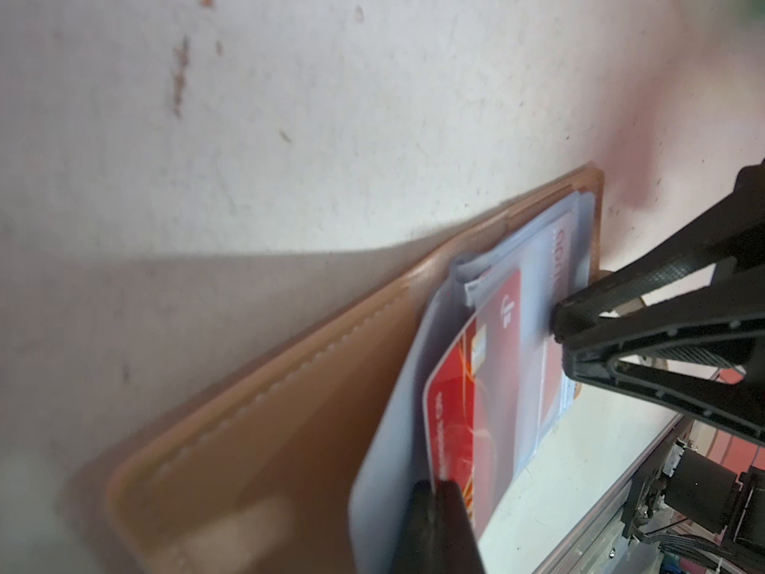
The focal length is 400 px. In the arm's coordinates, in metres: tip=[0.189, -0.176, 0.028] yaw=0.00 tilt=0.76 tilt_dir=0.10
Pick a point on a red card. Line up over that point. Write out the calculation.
Red card: pixel (471, 387)
Spot straight below the gripper: (373, 456)
Offset right in the picture ≈ 0.023 m
Offset up in the picture ≈ 0.016 m
Picture right, in the arm's axes = (cos(yaw), sin(yaw)) = (cos(0.00), sin(0.00)) = (1.000, 0.000)
Picture up, in the arm's axes = (-sin(yaw), cos(yaw)) = (0.000, 1.000)
Move = offset right * picture right + offset up * picture up = 0.023 * (1.000, 0.000) + 0.016 * (0.000, 1.000) = (0.023, 0.016) m
New position = tip + move = (0.189, -0.176) + (0.023, 0.016) = (0.212, -0.160) m
Distance to move = sqrt(0.023^2 + 0.016^2) = 0.028 m
Lined up before the move (within 0.02 m)? 0.028 >= 0.02, so no
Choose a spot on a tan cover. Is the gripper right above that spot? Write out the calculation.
Tan cover: pixel (231, 498)
Spot straight below the gripper: (373, 456)
Offset right in the picture ≈ -0.035 m
Offset up in the picture ≈ 0.015 m, after correcting for the viewing angle (in raw pixels, the point is below the landing spot)
Picture right, in the arm's axes = (cos(yaw), sin(yaw)) = (cos(0.00), sin(0.00)) = (1.000, 0.000)
Picture up, in the arm's axes = (-sin(yaw), cos(yaw)) = (0.000, 1.000)
Move = offset right * picture right + offset up * picture up = -0.035 * (1.000, 0.000) + 0.015 * (0.000, 1.000) = (-0.035, 0.015) m
New position = tip + move = (0.189, -0.176) + (-0.035, 0.015) = (0.154, -0.161) m
Distance to move = sqrt((-0.035)^2 + 0.015^2) = 0.038 m
Lined up (within 0.02 m)? 0.038 >= 0.02, so no
